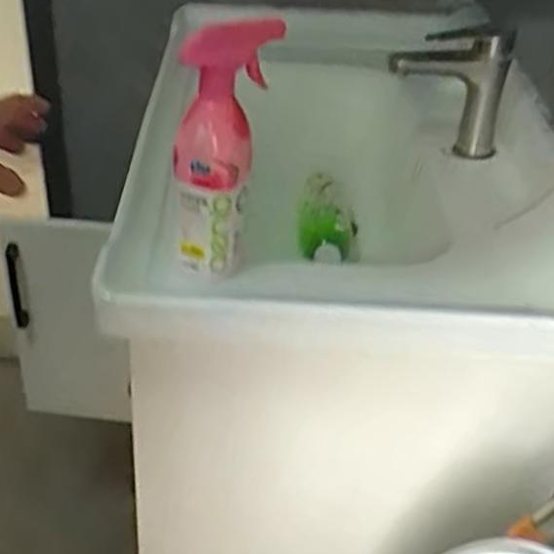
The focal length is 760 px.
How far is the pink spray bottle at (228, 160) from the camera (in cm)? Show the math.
Edge pixels: (248, 18), (190, 269)
Actual size ≈ 23.1 cm
Size in the image = √((248 - 190)² + (269 - 18)²) = 258 px
Distance from the camera = focal length × actual size / size in the image = 760 × 23.1 / 258 = 68.0 cm
